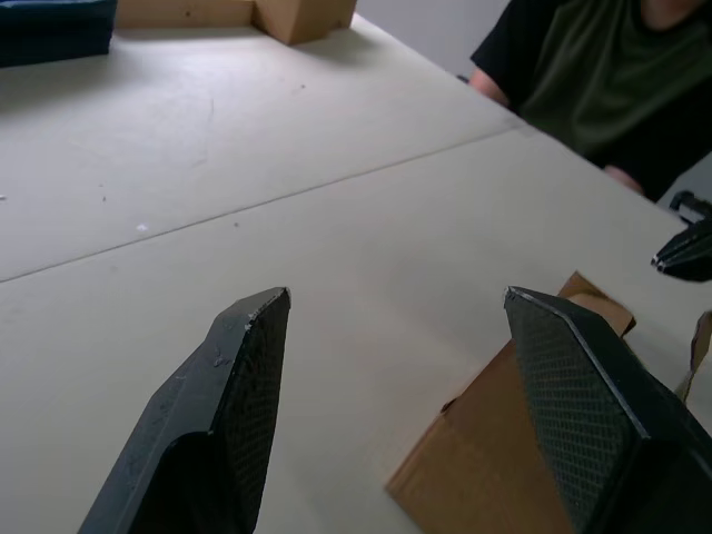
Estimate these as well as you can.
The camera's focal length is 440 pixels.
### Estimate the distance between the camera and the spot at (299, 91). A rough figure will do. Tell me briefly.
Close to 18 inches.

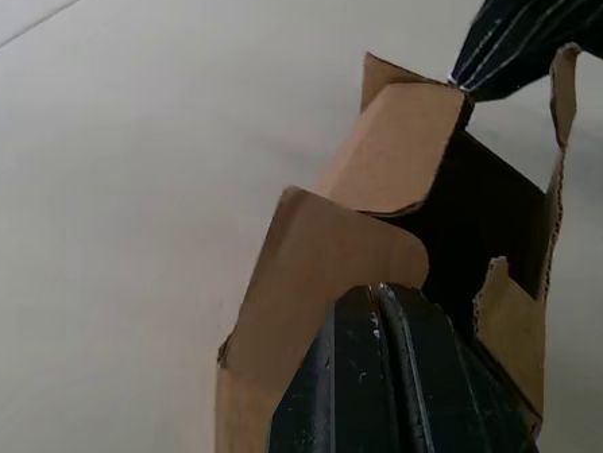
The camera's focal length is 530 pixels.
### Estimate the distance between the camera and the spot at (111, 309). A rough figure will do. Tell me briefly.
Close to 7 inches.

